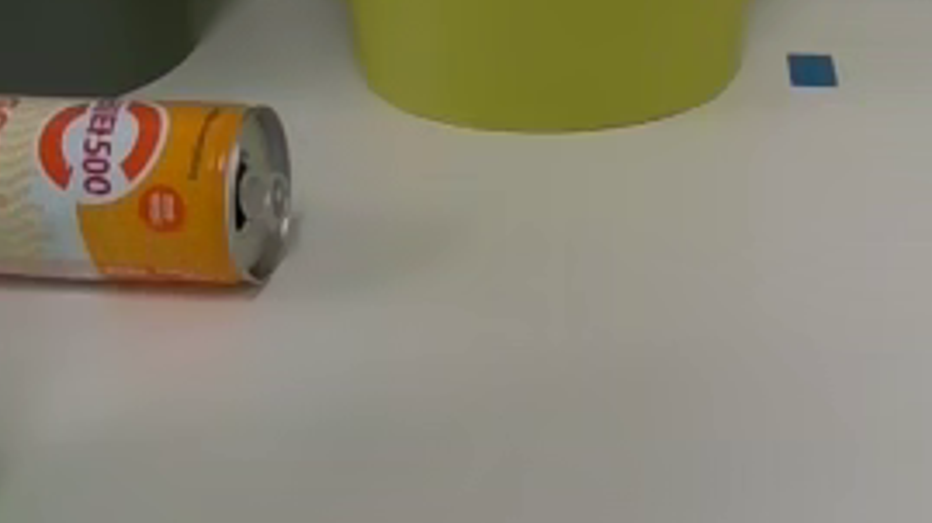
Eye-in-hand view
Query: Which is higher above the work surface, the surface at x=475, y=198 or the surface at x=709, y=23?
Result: The surface at x=709, y=23
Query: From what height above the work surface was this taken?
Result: 20.1 cm
